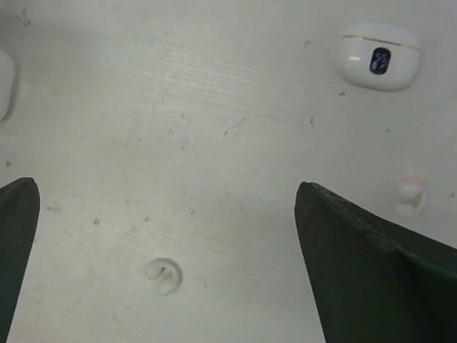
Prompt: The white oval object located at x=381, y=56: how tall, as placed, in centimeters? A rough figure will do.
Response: 2 cm.

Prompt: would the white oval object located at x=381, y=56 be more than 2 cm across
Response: Yes.

